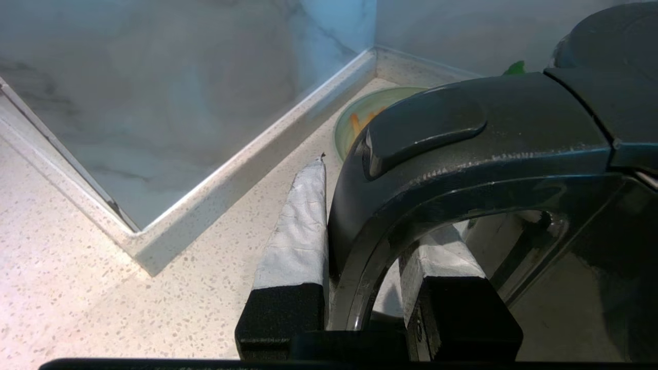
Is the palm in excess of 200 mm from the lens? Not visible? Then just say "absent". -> absent
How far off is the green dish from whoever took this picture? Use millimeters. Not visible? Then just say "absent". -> 466
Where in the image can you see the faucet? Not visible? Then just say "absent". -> absent
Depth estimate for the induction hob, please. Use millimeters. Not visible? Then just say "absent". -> absent
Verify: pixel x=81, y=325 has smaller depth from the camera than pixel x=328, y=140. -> yes
